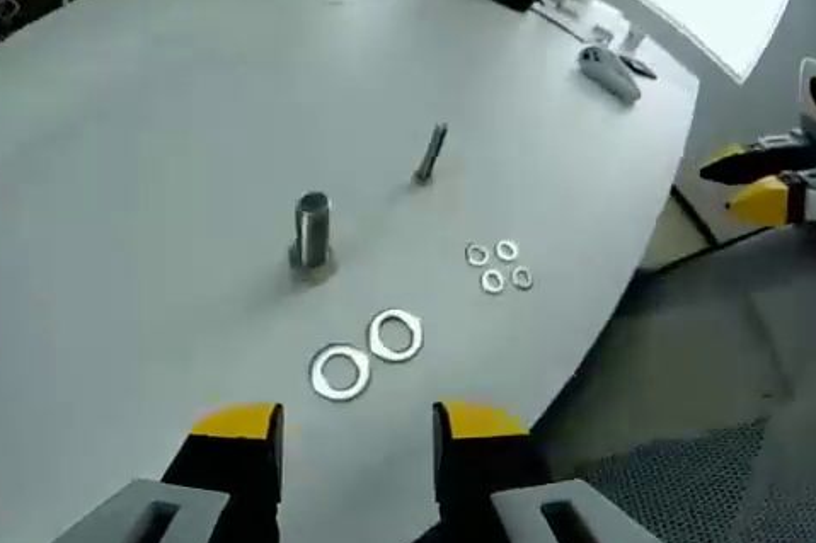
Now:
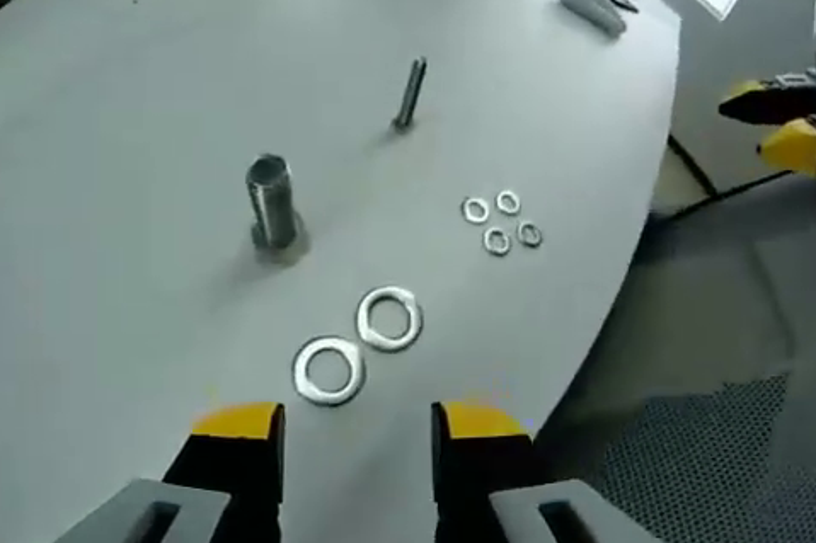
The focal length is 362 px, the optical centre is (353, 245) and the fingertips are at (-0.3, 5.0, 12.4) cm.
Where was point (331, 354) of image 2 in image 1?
[342, 359]
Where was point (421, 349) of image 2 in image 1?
[420, 363]
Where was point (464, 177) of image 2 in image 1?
[473, 226]
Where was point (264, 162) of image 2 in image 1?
[311, 197]
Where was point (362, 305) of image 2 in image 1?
[373, 322]
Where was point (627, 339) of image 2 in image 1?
[603, 388]
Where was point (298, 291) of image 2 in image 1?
[322, 307]
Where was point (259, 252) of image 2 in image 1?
[293, 270]
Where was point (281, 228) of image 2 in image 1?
[315, 252]
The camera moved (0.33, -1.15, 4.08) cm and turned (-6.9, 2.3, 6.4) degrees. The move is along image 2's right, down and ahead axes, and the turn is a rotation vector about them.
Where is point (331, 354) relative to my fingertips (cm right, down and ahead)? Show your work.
Same point in image 1: (342, 359)
Lens distortion: small
With the camera's turn undone = (342, 359) rotated by (6.9, -2.3, -6.4) degrees = (338, 314)
Disparity in y = 314 - 354 = -40 px
Pixels from centre = 314 - 245 = 69 px
Depth = (focal length * move down - pixels from centre * move ahead) / disparity = (362 * (-1.15) - 69 * 4.08) / (-40) = (-416.3 - 281.52) / (-40) = -697.82 / (-40) = 17.4 cm
Right of the camera ~ -1.1 cm
Down from the camera ~ 5.4 cm
From the fingertips = (right, down, depth) - fingertips = (-1.1, 5.4, 17.4) - (-0.3, 5.0, 12.4) = (-0.8, 0.4, 5.0) cm
If I closed now, would that point be between the fingertips? no
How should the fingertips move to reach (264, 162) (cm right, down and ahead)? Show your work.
Same point in image 1: (311, 197)
Lens distortion: too large to triangulate
Depth by eye ~ 14.3 cm
Right of the camera = (x - centre x) * depth / focal length = (264 - 353) * 14.3 / 362 = -3.5 cm
Down from the camera = (y - centre y) * depth / focal length = (162 - 245) * 14.3 / 362 = -3.3 cm
From the fingertips = (right, down, depth) - fingertips = (-3.5, -3.3, 14.3) - (-0.3, 5.0, 12.4) = (-3.2, -8.3, 1.9) cm
If I closed now, would that point be between the fingertips? no
